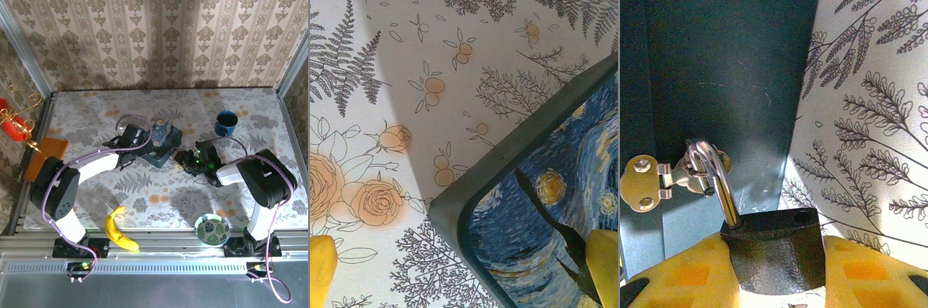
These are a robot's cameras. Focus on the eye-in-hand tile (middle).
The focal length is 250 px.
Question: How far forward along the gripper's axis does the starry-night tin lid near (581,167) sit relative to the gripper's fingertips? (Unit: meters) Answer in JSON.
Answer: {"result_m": 0.017}

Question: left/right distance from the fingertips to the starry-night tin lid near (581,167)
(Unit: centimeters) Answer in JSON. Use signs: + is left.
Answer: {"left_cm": -4.8}

